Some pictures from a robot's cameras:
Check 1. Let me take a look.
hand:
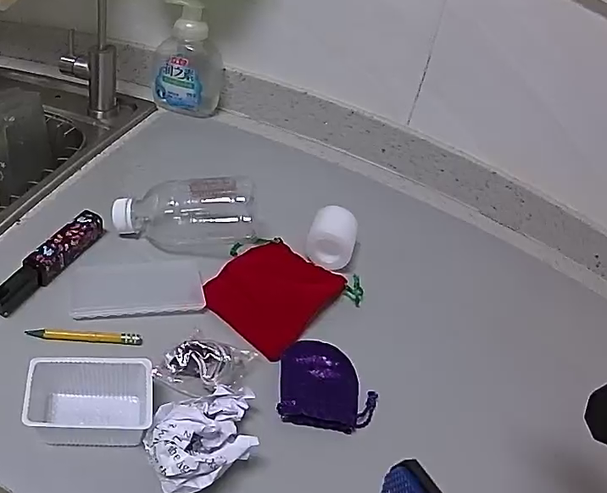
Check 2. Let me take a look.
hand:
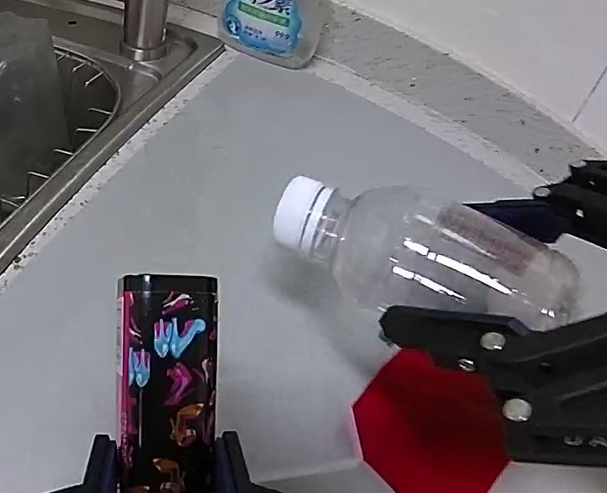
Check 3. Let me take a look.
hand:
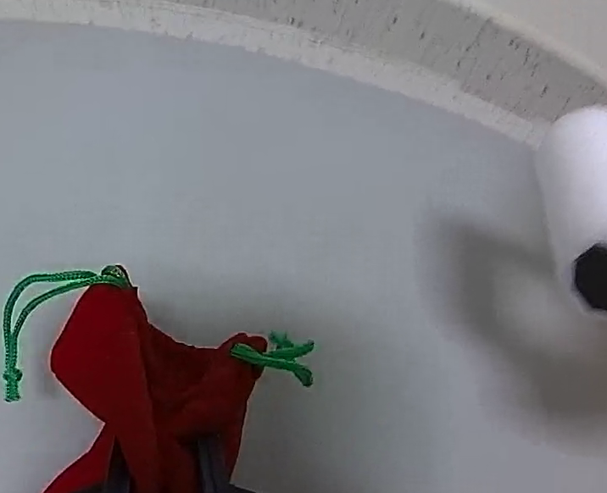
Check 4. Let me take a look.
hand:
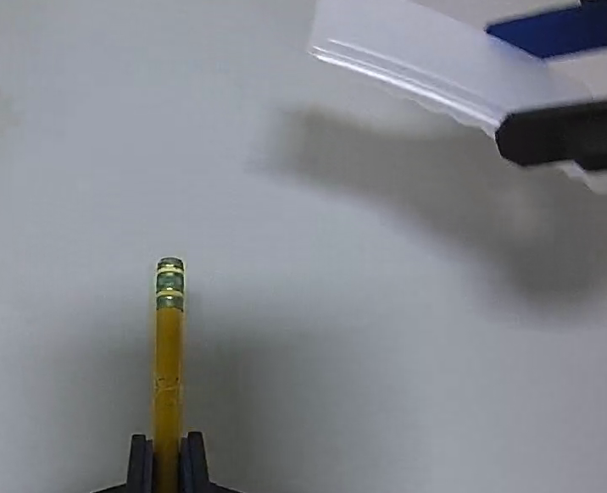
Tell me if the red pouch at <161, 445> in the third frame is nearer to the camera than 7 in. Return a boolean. True
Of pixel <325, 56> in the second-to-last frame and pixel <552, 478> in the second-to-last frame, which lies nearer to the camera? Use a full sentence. Comparing how far pixel <325, 56> in the second-to-last frame and pixel <552, 478> in the second-to-last frame are from the camera, the nearer is pixel <552, 478> in the second-to-last frame.
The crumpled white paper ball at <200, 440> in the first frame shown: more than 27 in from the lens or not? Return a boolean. False
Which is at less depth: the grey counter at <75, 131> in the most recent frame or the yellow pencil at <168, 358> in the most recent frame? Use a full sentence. Of the grey counter at <75, 131> in the most recent frame and the yellow pencil at <168, 358> in the most recent frame, the shallower in depth is the yellow pencil.
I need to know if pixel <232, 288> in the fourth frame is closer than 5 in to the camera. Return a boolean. False
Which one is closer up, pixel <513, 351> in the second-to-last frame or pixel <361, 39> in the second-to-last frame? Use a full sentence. Weighing pixel <513, 351> in the second-to-last frame against pixel <361, 39> in the second-to-last frame for camera distance, the nearer is pixel <513, 351> in the second-to-last frame.
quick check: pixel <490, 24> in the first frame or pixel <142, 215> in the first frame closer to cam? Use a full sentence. Between pixel <490, 24> in the first frame and pixel <142, 215> in the first frame, the one that comes first in depth is pixel <142, 215> in the first frame.
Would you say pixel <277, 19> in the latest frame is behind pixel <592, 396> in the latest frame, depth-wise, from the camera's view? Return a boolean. True
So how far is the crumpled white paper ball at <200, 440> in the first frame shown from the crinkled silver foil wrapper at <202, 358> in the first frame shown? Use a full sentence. The crumpled white paper ball at <200, 440> in the first frame shown and the crinkled silver foil wrapper at <202, 358> in the first frame shown sit about 3.3 in from each other.
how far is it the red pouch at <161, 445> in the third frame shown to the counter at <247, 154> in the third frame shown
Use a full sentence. The real-world distance between the red pouch at <161, 445> in the third frame shown and the counter at <247, 154> in the third frame shown is approximately 6.5 in.
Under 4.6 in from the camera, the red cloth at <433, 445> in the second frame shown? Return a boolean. False
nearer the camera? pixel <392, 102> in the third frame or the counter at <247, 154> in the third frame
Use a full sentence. Between pixel <392, 102> in the third frame and the counter at <247, 154> in the third frame, the one closer to the camera is the counter at <247, 154> in the third frame.
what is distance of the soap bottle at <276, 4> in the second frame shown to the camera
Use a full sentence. The distance between the lens and the soap bottle at <276, 4> in the second frame shown is 15.3 in.
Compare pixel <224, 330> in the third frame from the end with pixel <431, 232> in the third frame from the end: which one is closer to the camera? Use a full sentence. Of pixel <224, 330> in the third frame from the end and pixel <431, 232> in the third frame from the end, the shallower in depth is pixel <431, 232> in the third frame from the end.
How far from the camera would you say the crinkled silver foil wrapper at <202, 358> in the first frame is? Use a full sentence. The depth at the crinkled silver foil wrapper at <202, 358> in the first frame is 14.2 in.
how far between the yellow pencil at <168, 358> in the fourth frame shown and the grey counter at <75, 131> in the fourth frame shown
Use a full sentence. Taking depth into account, the yellow pencil at <168, 358> in the fourth frame shown and the grey counter at <75, 131> in the fourth frame shown are 5.6 in apart.
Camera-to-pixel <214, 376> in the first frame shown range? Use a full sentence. Pixel <214, 376> in the first frame shown has a depth from the camera of 14.1 in.
